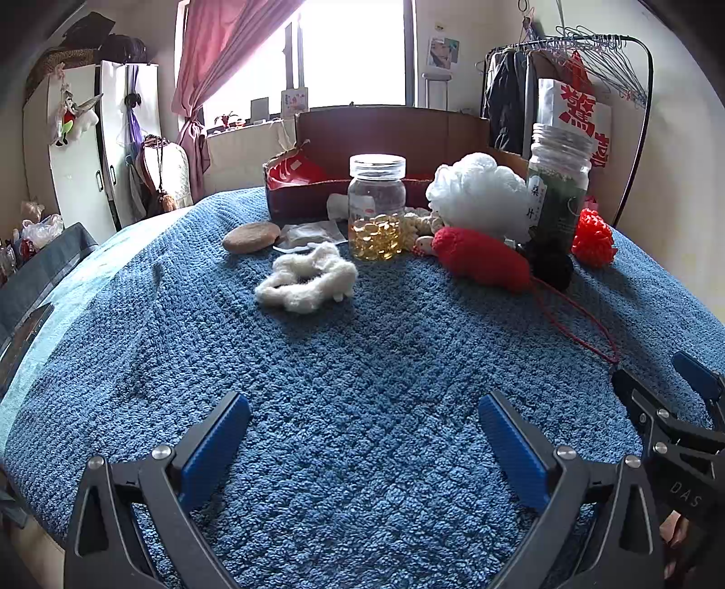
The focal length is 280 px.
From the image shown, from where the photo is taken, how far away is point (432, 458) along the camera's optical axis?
0.297 ft

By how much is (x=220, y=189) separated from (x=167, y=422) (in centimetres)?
210.5

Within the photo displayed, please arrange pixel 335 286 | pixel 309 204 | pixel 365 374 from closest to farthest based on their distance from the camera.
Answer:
pixel 365 374
pixel 335 286
pixel 309 204

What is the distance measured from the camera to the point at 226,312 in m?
0.161

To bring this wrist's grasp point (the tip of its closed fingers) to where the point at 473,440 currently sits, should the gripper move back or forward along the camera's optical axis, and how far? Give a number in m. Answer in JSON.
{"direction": "back", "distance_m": 0.035}

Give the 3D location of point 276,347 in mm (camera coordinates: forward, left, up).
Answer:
(140, 45, -17)

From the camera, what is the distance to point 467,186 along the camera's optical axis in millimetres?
173

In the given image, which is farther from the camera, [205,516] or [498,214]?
[498,214]

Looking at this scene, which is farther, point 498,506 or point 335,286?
point 335,286

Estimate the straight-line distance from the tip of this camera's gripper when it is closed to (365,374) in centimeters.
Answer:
0.9

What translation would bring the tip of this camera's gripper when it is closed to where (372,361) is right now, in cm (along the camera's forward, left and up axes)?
(0.2, -0.5, 1.2)

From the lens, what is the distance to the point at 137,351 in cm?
12.9

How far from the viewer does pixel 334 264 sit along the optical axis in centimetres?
17.1

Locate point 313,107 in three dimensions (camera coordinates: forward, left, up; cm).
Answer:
(149.9, 34.0, 142.5)

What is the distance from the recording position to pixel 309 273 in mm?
182

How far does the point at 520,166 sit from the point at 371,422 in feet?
1.427

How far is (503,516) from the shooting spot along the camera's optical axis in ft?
0.222

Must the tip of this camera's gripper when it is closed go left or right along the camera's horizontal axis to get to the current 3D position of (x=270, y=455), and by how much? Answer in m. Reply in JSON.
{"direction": "left", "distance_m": 0.035}

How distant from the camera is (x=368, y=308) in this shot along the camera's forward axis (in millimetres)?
166

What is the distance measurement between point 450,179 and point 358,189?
0.238ft

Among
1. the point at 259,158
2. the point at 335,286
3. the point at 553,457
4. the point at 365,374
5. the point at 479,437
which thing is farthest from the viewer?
the point at 259,158

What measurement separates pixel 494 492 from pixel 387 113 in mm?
554

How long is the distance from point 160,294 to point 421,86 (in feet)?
6.496

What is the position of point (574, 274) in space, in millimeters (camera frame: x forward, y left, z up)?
(202, -196, 38)

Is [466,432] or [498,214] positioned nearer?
[466,432]

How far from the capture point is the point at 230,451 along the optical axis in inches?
3.44

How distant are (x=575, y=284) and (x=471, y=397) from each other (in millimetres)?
167
